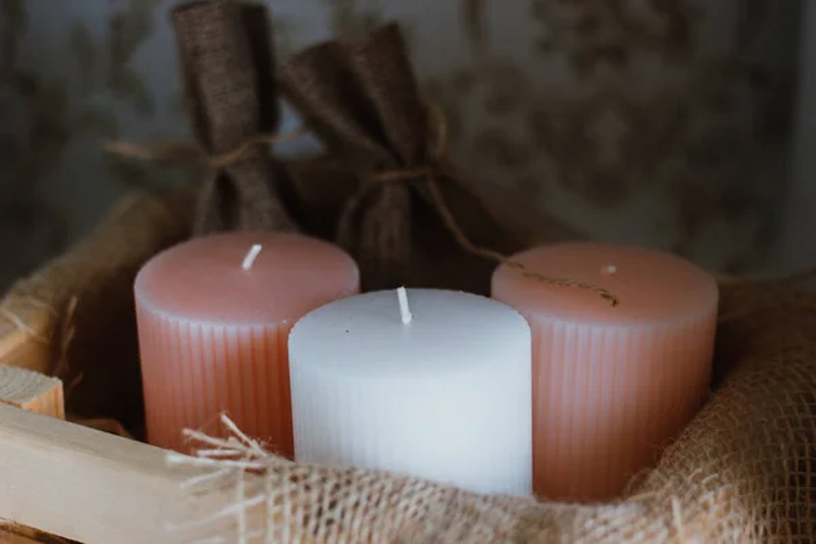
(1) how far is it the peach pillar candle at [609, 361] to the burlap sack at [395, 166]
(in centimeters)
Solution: about 13.5 centimeters
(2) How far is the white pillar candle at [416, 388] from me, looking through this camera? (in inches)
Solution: about 16.9 inches
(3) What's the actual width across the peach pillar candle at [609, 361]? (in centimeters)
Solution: about 7.2 centimeters
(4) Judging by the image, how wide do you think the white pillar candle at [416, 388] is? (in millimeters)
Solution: about 70 millimeters
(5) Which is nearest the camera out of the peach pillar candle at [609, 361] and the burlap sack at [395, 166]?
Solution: the peach pillar candle
